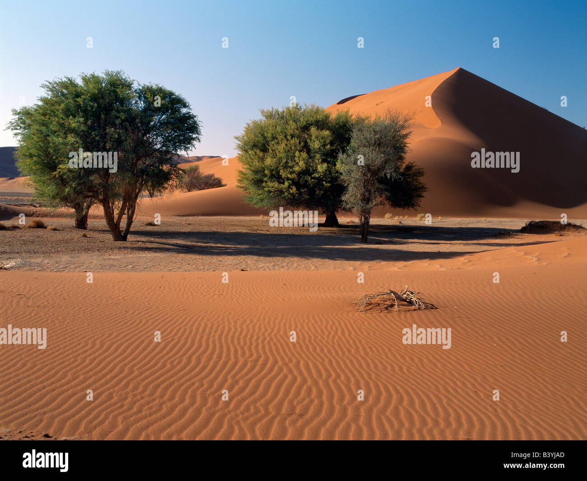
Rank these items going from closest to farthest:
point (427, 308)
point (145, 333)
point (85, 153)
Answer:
point (145, 333), point (427, 308), point (85, 153)

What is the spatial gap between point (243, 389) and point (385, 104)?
260 feet

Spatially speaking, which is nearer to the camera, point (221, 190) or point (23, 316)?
point (23, 316)

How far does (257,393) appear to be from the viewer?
473cm

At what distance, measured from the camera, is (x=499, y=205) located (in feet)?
153

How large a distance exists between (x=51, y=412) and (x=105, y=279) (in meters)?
8.06

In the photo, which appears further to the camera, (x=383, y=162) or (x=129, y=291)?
(x=383, y=162)

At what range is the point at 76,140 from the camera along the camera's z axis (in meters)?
17.5

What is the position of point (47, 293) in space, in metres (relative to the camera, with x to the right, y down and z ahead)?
(-5.77, 1.23, 9.41)

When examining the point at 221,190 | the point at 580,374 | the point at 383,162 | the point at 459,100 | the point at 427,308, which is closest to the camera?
the point at 580,374

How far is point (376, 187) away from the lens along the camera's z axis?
22.8 m

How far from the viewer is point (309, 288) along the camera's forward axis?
36.1ft

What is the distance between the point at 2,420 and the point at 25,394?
1.92 ft

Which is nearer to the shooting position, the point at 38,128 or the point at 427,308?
the point at 427,308

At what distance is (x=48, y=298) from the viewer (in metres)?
8.94

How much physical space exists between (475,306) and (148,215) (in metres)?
39.5

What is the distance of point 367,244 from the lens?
22828 millimetres

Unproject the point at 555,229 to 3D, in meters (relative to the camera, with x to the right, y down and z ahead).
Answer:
(17.84, -0.72, 27.38)

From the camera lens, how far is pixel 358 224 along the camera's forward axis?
115ft

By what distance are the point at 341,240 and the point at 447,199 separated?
26.2m

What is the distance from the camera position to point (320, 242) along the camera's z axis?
2412cm

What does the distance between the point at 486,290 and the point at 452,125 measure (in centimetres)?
5608

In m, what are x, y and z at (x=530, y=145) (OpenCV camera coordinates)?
(34.15, -13.70, 57.88)
